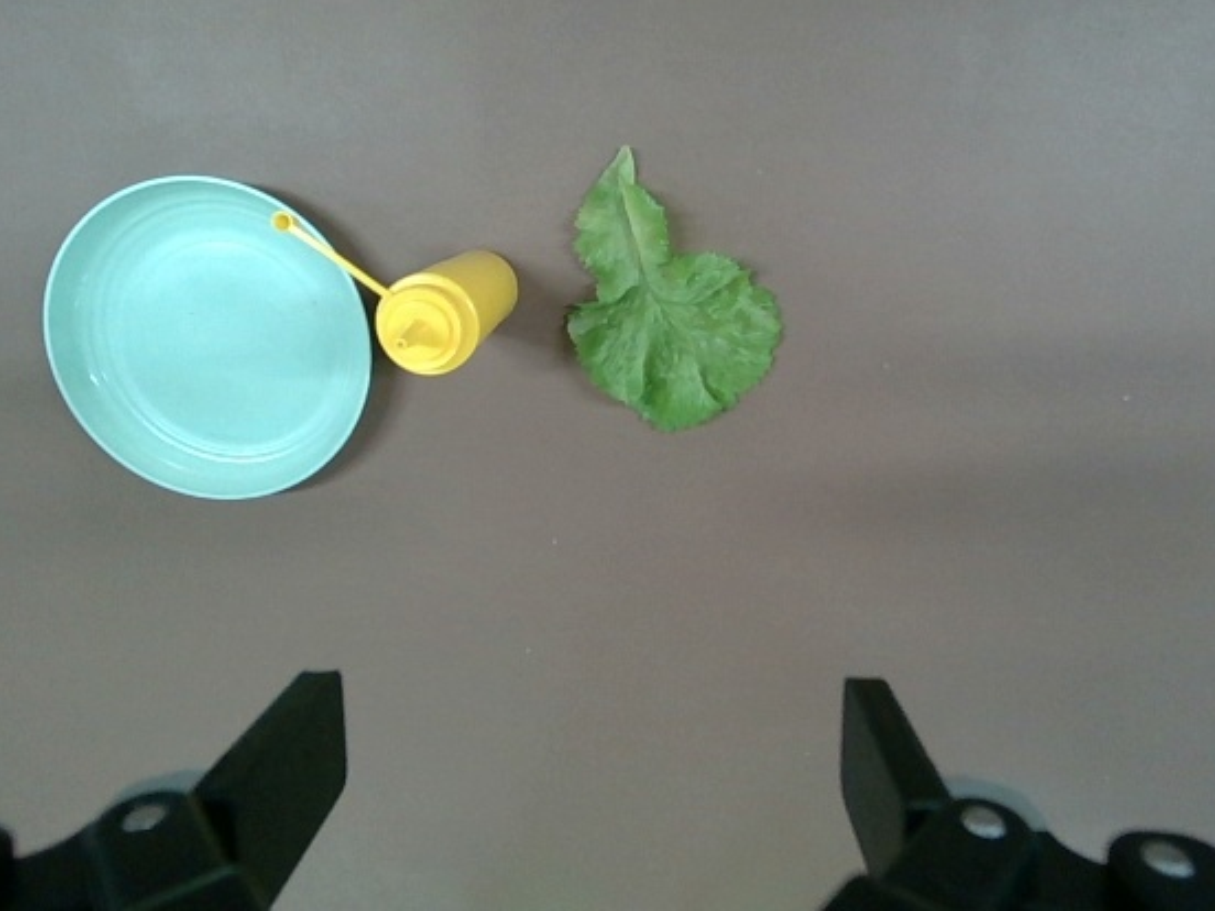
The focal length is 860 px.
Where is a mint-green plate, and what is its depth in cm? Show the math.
Position in the image: (208, 344)
Endpoints: (97, 208), (313, 472)
Size in pixels = sqrt((313 - 97)^2 + (472 - 208)^2) = 341 px
Real size ≈ 19.8 cm
Distance = focal length * real size / size in pixels = 860 * 19.8 / 341 = 49.9 cm
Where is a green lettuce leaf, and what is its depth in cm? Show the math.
Position in the image: (679, 333)
Endpoints: (577, 231), (741, 397)
Size in pixels = sqrt((741 - 577)^2 + (397 - 231)^2) = 233 px
Real size ≈ 14.4 cm
Distance = focal length * real size / size in pixels = 860 * 14.4 / 233 = 53.2 cm
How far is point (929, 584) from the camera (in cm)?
56.8
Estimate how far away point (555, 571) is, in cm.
56.9
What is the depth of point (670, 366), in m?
0.527
